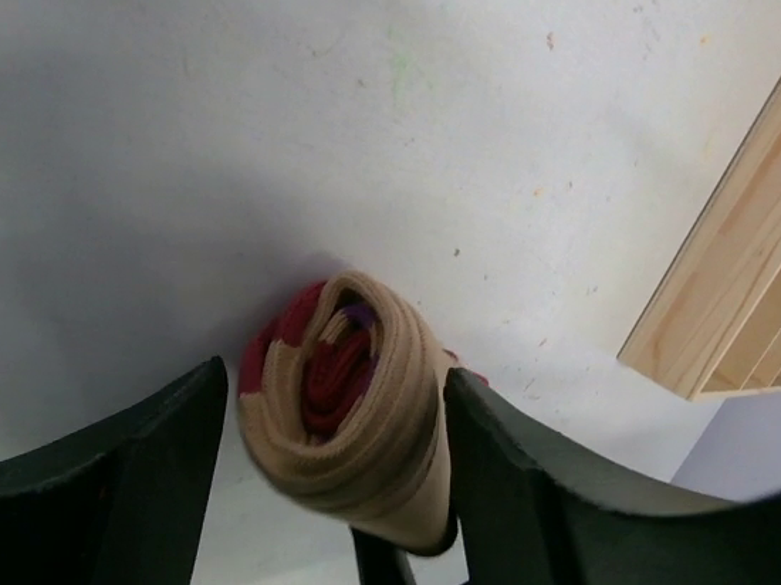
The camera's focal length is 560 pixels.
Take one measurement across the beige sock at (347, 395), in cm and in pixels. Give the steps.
Actual size ≈ 6.5 cm
Endpoints: (343, 520), (351, 272)
Apparent size = √((351 - 343)² + (520 - 272)²) = 248 px
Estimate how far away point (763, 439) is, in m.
0.649
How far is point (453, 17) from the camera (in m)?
0.153
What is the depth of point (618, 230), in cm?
27.2
